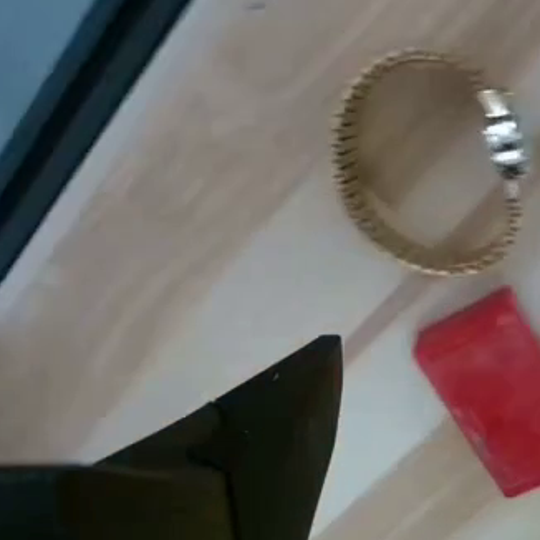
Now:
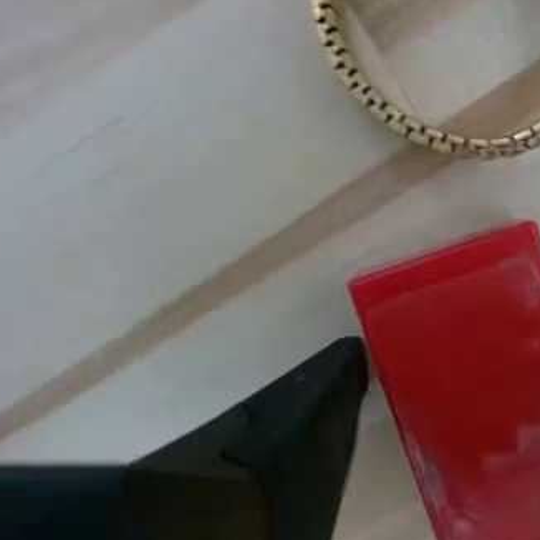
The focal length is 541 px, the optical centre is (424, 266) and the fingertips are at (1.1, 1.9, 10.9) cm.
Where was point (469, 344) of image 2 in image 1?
[484, 375]
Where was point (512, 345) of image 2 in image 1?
[513, 367]
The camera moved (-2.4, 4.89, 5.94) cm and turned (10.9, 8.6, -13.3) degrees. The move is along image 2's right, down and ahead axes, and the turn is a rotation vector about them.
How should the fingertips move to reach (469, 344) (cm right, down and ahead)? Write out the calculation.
Same point in image 1: (484, 375)
Lens distortion: small
With the camera's turn undone = (484, 375) rotated by (-10.9, -8.6, 13.3) degrees = (364, 489)
Shift in y = 489 - 344 = 145 px
Pixels from centre = 489 - 266 = 223 px
Depth = (focal length * move down - pixels from centre * move ahead) / shift = (541 * 4.89 - 223 * 5.94) / 145 = (2645.49 - 1324.62) / 145 = 1320.87 / 145 = 9.1 cm
Right of the camera = (x - centre x) * depth / focal length = (469 - 424) * 9.1 / 541 = 0.8 cm
Down from the camera = (y - centre y) * depth / focal length = (344 - 266) * 9.1 / 541 = 1.3 cm
From the fingertips = (right, down, depth) - fingertips = (0.8, 1.3, 9.1) - (1.1, 1.9, 10.9) = (-0.3, -0.6, -1.8) cm
Between the fingers? maybe
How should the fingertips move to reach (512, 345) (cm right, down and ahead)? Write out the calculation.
Same point in image 1: (513, 367)
Lens distortion: small
With the camera's turn undone = (513, 367) rotated by (-10.9, -8.6, 13.3) degrees = (395, 486)
Shift in y = 486 - 345 = 141 px
Pixels from centre = 486 - 266 = 220 px
Depth = (focal length * move down - pixels from centre * move ahead) / shift = (541 * 4.89 - 220 * 5.94) / 141 = (2645.49 - 1306.8) / 141 = 1338.69 / 141 = 9.5 cm
Right of the camera = (x - centre x) * depth / focal length = (512 - 424) * 9.5 / 541 = 1.5 cm
Down from the camera = (y - centre y) * depth / focal length = (345 - 266) * 9.5 / 541 = 1.4 cm
From the fingertips = (right, down, depth) - fingertips = (1.5, 1.4, 9.5) - (1.1, 1.9, 10.9) = (0.4, -0.5, -1.4) cm
Between the fingers? yes
